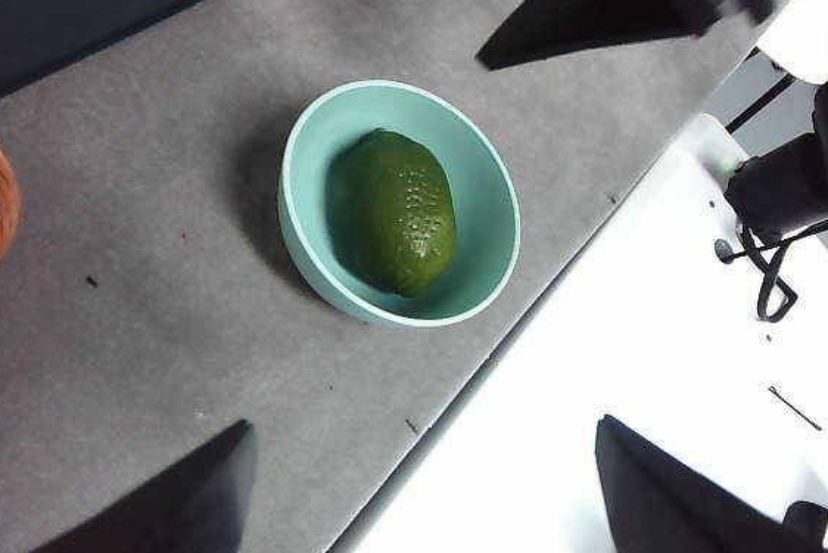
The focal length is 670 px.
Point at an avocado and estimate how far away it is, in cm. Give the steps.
Pixel: (391, 210)
Edges: (391, 131), (396, 293)
Apparent size = sqrt((396 - 391)^2 + (293 - 131)^2) = 162 px
Real size: about 7.9 cm
Distance from the camera = focal length * real size / apparent size = 670 * 7.9 / 162 = 32.7 cm
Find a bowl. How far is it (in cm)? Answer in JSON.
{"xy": [316, 142], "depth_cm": 31.9}
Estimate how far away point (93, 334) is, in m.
0.272
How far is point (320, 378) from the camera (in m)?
0.314
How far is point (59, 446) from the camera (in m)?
0.255
